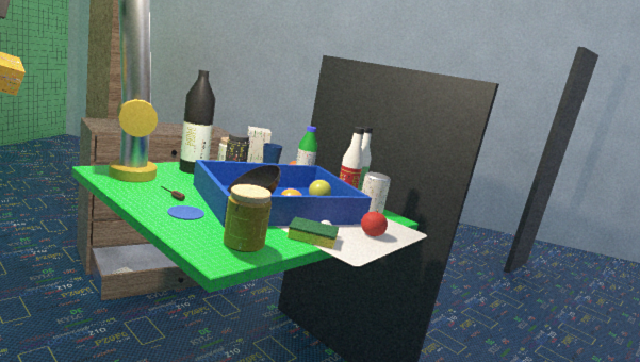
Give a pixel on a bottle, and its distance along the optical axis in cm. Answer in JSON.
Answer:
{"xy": [197, 124], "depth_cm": 129.9}

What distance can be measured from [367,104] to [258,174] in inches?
24.95

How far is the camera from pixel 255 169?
1.21 metres

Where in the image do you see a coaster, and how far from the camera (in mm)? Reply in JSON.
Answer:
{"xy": [185, 212], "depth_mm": 1025}

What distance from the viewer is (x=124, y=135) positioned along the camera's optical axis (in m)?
1.16

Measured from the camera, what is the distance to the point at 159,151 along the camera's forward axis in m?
2.07

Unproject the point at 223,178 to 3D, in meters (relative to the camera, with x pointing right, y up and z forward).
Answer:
(-0.281, 0.007, 1.266)

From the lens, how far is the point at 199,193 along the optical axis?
1174 millimetres

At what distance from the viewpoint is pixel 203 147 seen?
4.366ft

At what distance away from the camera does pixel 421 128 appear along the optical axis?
60.14 inches

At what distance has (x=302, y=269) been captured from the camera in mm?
1964

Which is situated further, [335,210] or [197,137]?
[197,137]

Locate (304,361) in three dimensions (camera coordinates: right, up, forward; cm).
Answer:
(-6.5, -73.0, 177.2)

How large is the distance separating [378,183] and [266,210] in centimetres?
46.4

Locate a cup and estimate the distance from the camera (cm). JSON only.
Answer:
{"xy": [272, 152], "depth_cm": 147.4}

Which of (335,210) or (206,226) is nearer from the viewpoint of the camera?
(206,226)

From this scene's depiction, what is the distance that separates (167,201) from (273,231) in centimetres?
28.3

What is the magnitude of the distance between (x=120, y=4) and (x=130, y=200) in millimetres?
482

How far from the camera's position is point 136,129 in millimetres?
1136
